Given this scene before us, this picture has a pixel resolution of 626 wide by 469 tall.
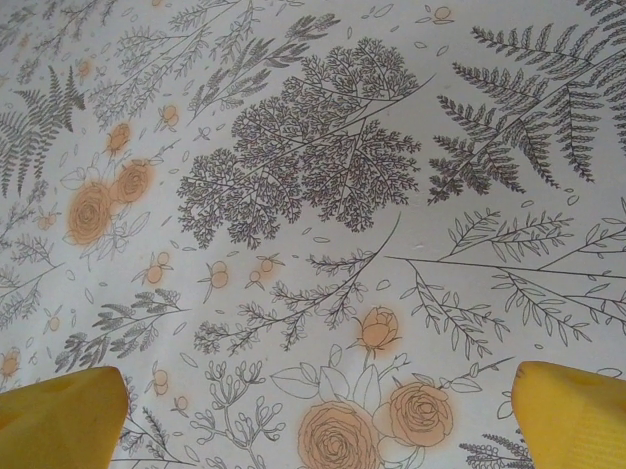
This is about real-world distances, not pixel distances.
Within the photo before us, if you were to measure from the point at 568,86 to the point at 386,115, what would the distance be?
0.265ft

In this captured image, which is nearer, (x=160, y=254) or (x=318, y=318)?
(x=318, y=318)

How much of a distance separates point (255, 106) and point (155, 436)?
0.197m

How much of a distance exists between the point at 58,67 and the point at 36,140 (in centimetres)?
6.3

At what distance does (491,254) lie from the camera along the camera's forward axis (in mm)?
168

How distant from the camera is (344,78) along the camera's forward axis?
21.3cm

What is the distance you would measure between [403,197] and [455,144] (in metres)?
0.034

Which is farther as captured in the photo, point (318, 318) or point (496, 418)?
point (318, 318)

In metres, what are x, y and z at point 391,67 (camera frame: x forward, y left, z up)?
(0.204, -0.041, 0.088)

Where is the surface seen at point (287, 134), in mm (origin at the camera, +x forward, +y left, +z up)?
(220, 14, 56)

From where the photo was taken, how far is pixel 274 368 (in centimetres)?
19.6

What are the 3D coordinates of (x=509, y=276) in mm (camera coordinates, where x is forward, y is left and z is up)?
(164, -83, -18)

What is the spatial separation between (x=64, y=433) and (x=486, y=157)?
179mm

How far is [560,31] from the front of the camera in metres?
0.175

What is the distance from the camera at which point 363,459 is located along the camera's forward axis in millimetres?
172

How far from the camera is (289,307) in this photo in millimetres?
199

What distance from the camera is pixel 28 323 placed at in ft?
0.882

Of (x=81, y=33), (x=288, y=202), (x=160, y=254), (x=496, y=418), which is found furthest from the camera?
(x=81, y=33)

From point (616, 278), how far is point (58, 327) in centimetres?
30.9

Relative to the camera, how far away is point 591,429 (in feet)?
0.226

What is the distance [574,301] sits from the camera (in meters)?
0.153

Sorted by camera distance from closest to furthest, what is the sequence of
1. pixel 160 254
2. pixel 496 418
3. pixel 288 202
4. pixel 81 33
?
1. pixel 496 418
2. pixel 288 202
3. pixel 160 254
4. pixel 81 33
